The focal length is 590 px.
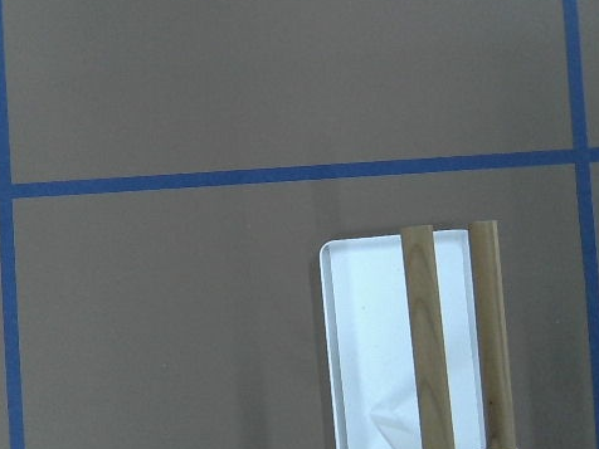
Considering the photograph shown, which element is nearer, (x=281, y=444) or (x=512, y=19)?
(x=281, y=444)

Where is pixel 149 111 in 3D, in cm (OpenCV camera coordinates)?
(-10.5, -7.9, 40.8)

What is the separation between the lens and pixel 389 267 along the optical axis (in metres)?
0.408

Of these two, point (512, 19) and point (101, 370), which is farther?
point (512, 19)

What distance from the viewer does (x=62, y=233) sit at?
1.310 ft

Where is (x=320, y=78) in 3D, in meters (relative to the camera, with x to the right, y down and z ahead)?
(0.014, -0.102, 0.414)

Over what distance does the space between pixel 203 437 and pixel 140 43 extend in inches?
10.92

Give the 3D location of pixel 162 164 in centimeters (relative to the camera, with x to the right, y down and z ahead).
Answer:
(-9.5, -4.2, 40.6)

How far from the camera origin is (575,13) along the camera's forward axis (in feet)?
1.395

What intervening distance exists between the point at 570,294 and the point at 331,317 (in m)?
0.166

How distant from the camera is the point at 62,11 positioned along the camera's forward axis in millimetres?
409

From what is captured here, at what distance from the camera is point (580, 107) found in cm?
42.1

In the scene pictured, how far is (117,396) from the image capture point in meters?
0.394

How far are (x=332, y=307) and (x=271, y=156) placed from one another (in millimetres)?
113

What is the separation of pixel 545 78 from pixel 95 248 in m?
0.336

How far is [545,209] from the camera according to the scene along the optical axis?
41.6 cm

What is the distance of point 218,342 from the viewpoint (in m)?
0.400

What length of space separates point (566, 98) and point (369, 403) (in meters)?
0.253

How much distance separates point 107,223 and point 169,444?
15.9 centimetres

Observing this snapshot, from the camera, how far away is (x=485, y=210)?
414 mm

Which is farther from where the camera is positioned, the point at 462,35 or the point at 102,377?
the point at 462,35
